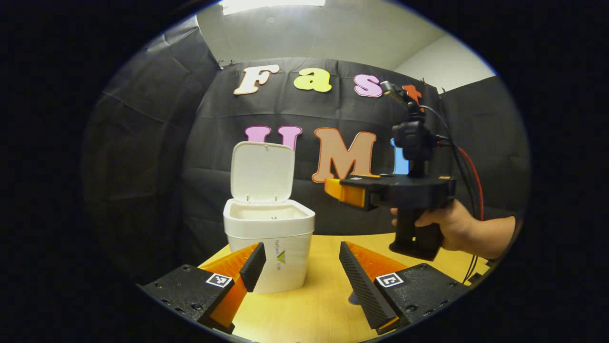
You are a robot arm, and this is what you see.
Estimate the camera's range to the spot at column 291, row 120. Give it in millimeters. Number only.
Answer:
743
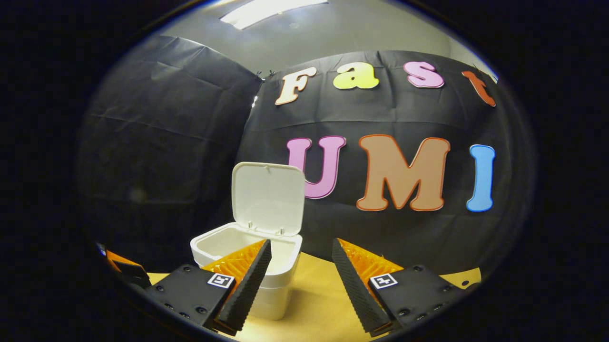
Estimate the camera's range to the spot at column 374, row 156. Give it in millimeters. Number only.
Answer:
508
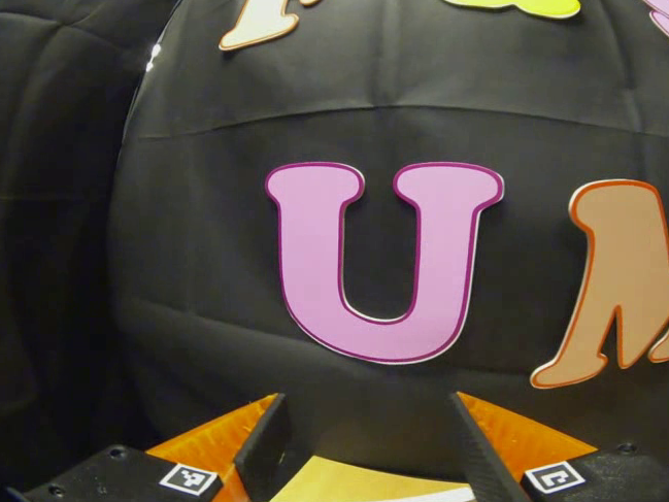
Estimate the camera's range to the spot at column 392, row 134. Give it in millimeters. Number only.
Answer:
369
